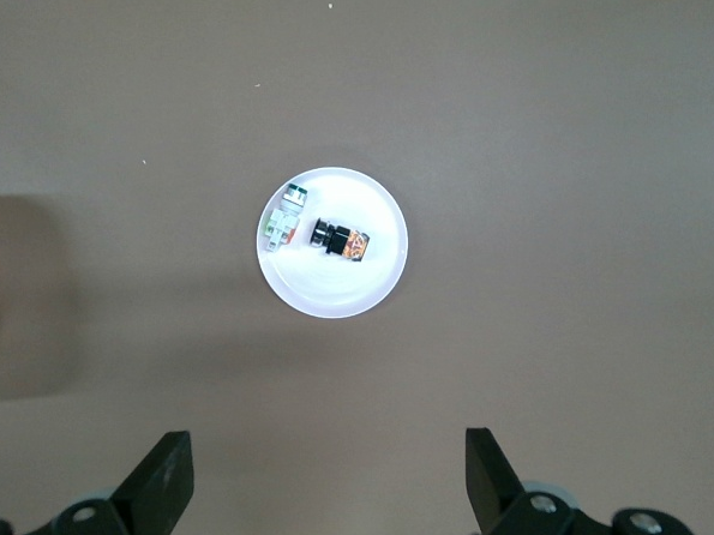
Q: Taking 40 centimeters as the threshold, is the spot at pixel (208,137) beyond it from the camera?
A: yes
